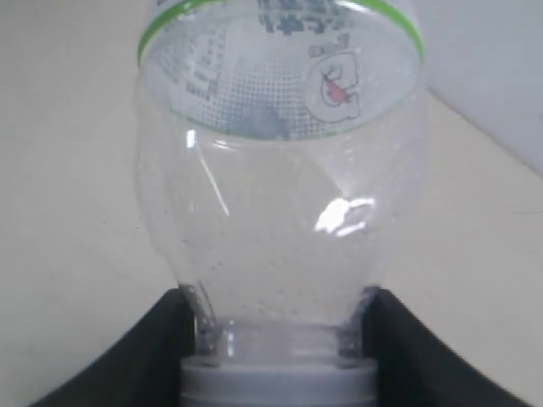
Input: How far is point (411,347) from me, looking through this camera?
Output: 8.1 centimetres
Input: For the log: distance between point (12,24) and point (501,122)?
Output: 29.3 centimetres
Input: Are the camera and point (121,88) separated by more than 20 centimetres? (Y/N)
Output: Y
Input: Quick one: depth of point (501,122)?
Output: 30.1 centimetres
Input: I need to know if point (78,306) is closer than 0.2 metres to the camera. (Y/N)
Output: N
